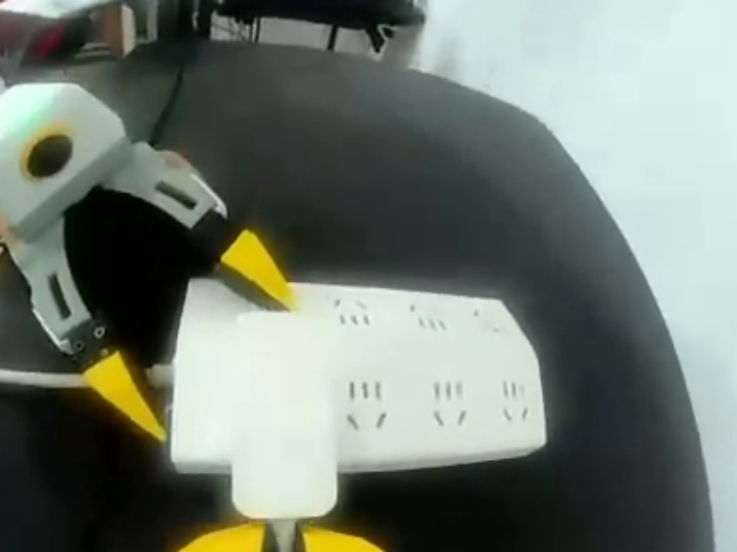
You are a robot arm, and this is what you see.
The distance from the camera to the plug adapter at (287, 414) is 123 mm.
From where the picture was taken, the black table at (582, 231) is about 427 mm away.
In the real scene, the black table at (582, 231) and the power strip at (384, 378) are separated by 363 mm, point to point.
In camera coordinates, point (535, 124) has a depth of 620 mm.
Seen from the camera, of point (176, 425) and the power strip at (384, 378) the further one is the power strip at (384, 378).
